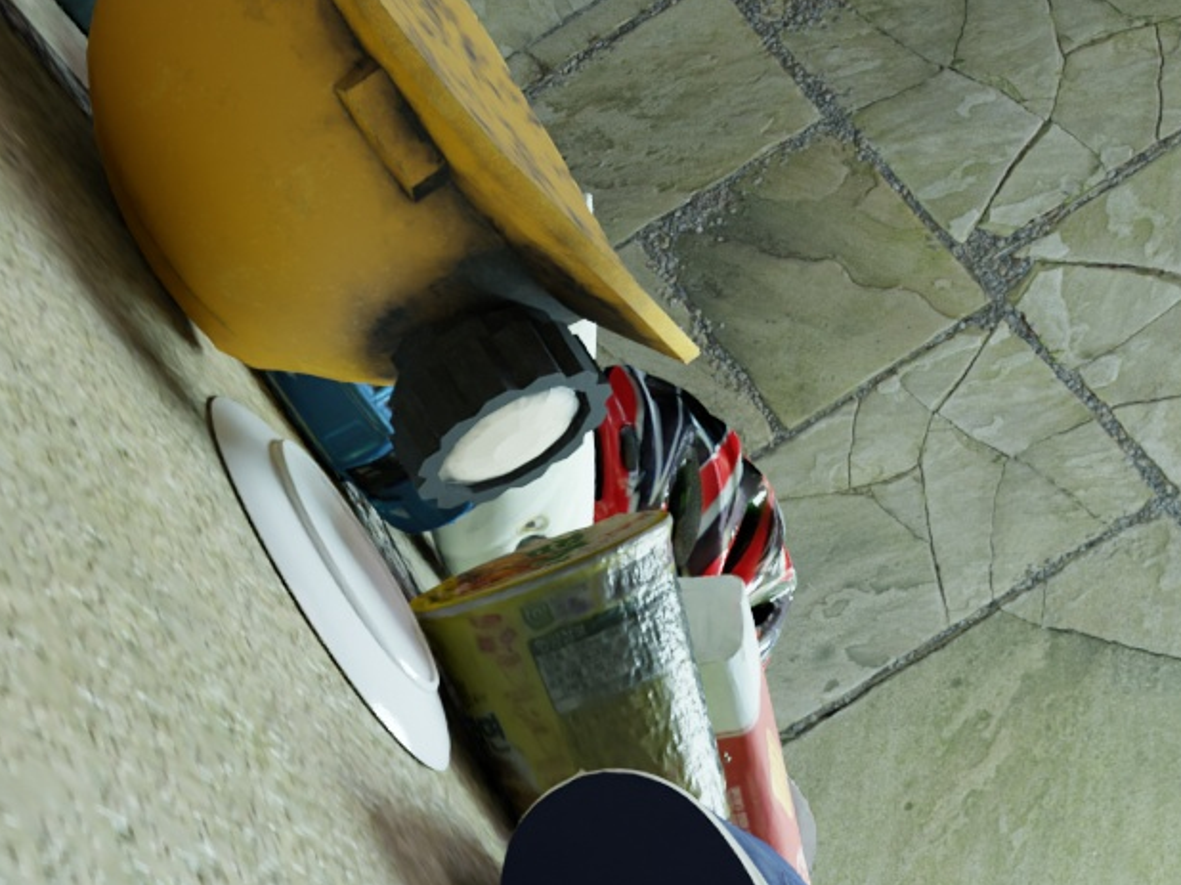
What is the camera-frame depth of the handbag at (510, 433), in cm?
78.9
